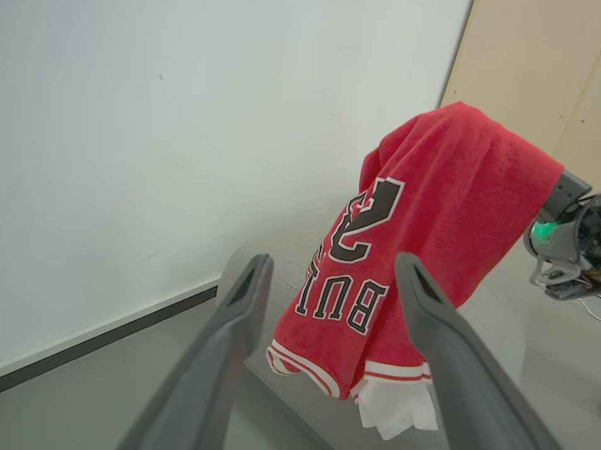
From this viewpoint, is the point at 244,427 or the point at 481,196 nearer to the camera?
the point at 481,196

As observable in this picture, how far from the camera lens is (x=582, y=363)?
2.906 ft

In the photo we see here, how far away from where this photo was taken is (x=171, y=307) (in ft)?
2.761

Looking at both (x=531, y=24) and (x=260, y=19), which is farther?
(x=531, y=24)

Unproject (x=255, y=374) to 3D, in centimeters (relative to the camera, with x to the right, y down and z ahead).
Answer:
(-8.7, 28.9, 58.5)

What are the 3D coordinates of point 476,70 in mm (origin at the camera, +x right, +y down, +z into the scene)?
(845, -745, 1408)

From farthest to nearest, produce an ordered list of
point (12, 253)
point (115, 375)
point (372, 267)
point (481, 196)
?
point (115, 375), point (12, 253), point (372, 267), point (481, 196)

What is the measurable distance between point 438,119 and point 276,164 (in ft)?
2.434

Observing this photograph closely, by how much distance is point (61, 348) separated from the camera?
0.658m

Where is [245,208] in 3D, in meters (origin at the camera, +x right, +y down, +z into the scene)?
(-0.158, -0.047, 0.903)

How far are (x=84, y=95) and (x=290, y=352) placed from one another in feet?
1.773

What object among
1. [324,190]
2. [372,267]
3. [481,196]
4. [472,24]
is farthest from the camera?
[472,24]

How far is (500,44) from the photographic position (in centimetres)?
131.9

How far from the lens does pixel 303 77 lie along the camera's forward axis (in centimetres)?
86.5

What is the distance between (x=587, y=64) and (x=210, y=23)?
1471 mm

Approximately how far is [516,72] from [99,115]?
5.254ft

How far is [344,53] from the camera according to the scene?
940 mm

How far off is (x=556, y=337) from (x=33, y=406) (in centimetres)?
150.9

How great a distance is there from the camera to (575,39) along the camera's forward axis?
114.0 centimetres

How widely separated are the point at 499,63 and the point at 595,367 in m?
1.312

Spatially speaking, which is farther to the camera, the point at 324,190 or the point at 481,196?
the point at 324,190

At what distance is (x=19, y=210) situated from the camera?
531 mm

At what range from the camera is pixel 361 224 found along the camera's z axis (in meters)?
0.254
